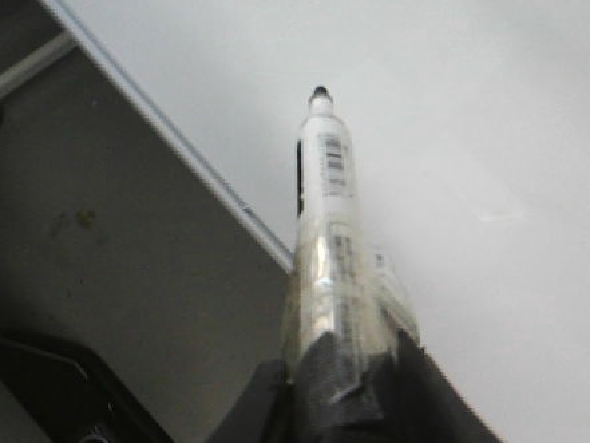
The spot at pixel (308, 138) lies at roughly 25.0 centimetres from the camera.
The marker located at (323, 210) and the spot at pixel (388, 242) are 27.3 centimetres apart.
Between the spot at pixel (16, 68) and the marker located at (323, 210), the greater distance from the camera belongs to the spot at pixel (16, 68).
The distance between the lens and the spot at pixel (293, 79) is 42.0 centimetres.
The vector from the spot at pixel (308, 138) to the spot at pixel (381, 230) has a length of 18.4 centimetres.
